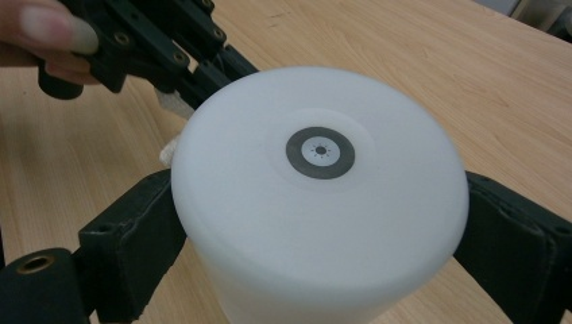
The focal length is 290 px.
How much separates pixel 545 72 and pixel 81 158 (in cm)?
46.7

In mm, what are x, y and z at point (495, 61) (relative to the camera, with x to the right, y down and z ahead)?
(241, -116, 331)

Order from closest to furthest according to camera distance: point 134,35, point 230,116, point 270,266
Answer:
point 270,266 < point 230,116 < point 134,35

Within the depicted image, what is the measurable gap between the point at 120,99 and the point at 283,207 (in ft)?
0.87

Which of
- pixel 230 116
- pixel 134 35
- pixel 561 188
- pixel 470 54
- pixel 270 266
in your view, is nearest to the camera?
pixel 270 266

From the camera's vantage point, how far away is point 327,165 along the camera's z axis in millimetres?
74

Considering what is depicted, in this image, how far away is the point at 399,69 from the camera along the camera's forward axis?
1.029 ft

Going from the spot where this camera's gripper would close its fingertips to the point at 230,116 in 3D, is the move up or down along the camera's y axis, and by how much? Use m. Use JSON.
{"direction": "up", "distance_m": 0.021}

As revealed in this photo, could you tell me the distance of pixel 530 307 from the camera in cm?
6.3

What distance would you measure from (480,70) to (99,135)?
386 mm

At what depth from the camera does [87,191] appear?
21.0 cm

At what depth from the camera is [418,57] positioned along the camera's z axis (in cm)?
32.9

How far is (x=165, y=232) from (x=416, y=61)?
0.33 meters

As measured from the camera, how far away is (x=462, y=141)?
0.25 metres

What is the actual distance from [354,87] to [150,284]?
3.07 inches

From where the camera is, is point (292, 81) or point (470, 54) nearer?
point (292, 81)

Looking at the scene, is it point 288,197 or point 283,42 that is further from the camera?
point 283,42

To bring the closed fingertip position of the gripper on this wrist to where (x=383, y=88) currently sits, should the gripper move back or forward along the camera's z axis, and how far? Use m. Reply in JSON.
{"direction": "back", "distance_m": 0.021}

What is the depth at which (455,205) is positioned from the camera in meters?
0.07

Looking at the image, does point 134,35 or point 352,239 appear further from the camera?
point 134,35

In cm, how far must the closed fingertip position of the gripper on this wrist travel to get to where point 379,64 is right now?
25.6

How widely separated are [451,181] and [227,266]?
0.188 feet

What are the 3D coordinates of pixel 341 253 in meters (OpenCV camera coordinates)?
(0.012, 0.019, 0.061)

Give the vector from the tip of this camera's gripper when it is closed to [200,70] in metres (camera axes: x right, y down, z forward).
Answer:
(-0.046, -0.049, 0.017)

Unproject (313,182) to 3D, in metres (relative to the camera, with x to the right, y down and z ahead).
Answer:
(0.007, 0.005, 0.070)

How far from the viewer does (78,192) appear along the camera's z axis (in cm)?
21.0

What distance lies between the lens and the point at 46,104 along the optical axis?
0.26m
